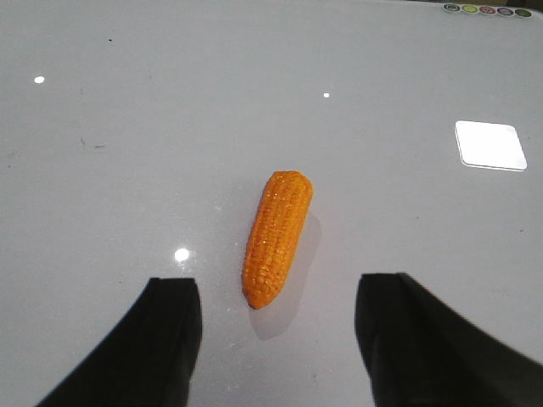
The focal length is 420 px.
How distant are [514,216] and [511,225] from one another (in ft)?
0.04

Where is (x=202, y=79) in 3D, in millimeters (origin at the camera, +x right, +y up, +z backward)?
(-88, 151, -554)

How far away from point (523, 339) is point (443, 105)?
30.0 centimetres

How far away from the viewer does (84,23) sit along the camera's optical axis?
0.63 metres

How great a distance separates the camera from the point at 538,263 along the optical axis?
0.39m

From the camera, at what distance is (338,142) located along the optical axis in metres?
0.48

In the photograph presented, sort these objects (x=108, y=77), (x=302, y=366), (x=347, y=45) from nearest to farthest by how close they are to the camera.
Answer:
1. (x=302, y=366)
2. (x=108, y=77)
3. (x=347, y=45)

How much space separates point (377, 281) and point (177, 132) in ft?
1.35

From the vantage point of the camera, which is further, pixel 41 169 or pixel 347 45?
pixel 347 45

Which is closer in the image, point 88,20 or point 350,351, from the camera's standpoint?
point 350,351

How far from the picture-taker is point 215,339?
0.34 meters

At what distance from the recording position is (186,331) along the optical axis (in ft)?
0.32

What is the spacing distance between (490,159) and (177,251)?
356 millimetres

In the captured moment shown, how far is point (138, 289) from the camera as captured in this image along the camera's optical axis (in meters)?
0.36

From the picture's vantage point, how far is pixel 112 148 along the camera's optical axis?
0.47 metres

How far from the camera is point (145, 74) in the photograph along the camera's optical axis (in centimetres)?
55.7

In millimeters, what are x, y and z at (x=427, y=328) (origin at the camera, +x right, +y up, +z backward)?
(34, -29, -90)

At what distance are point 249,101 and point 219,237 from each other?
20.8 centimetres

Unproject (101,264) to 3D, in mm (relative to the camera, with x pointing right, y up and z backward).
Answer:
(-149, -63, -375)

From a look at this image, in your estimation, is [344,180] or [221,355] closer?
[221,355]

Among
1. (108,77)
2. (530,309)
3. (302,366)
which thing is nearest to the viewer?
(302,366)

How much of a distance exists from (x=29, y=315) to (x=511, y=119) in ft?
1.82

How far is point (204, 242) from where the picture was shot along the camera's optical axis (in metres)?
0.39
